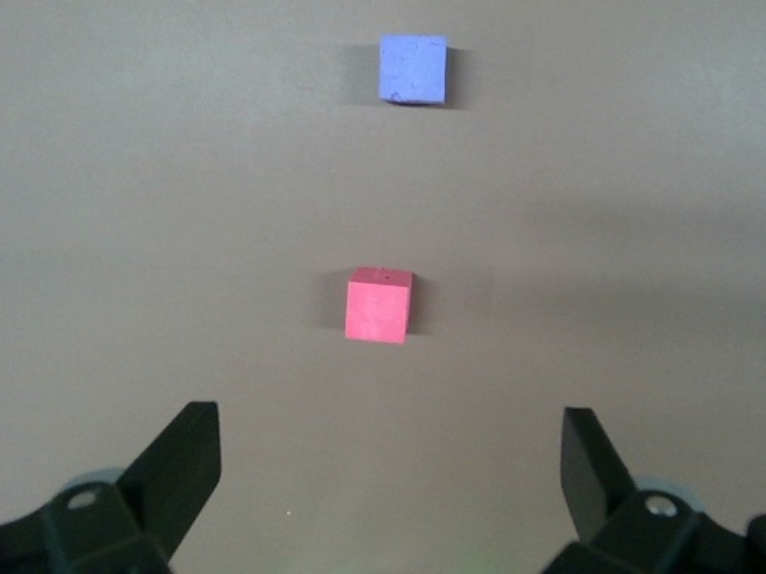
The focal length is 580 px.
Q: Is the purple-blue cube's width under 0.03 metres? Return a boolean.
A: False
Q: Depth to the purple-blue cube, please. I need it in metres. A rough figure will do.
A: 0.54 metres
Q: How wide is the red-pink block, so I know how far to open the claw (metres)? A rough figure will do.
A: 0.06 metres
